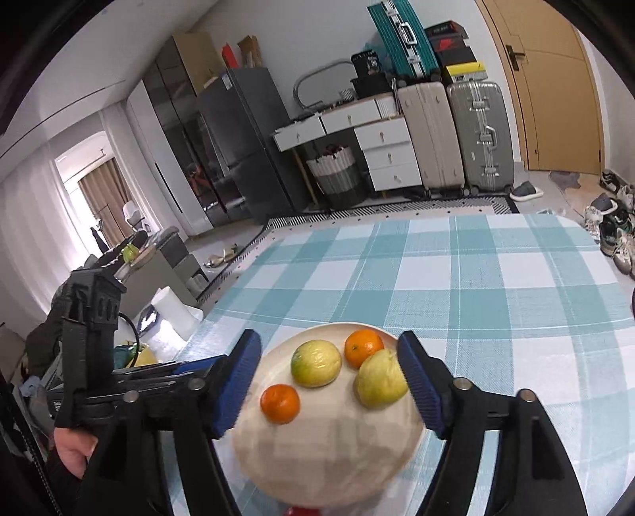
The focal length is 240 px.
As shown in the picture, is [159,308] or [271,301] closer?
[271,301]

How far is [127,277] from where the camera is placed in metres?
0.945

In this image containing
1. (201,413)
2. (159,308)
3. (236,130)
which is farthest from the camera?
(236,130)

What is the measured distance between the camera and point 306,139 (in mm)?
1514

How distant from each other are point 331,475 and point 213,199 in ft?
9.438

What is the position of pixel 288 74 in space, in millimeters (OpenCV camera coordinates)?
(-359, -1757, 1581)

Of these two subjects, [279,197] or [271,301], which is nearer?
[271,301]

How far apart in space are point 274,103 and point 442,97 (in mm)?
1406

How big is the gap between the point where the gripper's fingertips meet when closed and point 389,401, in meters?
0.096

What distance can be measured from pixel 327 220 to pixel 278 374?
156.9 centimetres

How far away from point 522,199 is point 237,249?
2.129 meters

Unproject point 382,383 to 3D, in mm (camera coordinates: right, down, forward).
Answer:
(42, 85, 175)

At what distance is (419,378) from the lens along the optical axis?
0.084 metres

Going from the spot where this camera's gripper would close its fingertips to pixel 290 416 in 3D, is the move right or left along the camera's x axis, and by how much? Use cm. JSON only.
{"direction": "left", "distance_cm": 3.8}

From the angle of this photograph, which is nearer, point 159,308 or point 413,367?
point 413,367

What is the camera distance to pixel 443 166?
1297 millimetres

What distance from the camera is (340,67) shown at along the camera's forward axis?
4.518 ft

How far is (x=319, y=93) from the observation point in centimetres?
159.1

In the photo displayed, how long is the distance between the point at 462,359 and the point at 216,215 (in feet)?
9.739

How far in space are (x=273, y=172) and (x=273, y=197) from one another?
0.238m

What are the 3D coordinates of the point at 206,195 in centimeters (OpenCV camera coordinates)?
(-142.7, -92.8, 247.8)

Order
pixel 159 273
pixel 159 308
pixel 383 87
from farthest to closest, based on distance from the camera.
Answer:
pixel 383 87 > pixel 159 273 > pixel 159 308

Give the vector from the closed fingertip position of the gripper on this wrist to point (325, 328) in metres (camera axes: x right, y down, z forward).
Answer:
(-0.005, 0.024, 0.143)

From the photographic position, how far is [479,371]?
184 millimetres

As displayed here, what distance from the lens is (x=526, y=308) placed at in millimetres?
207

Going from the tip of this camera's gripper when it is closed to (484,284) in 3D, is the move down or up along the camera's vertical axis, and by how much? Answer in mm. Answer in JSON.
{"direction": "up", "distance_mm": 24}

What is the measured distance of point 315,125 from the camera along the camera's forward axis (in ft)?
4.676
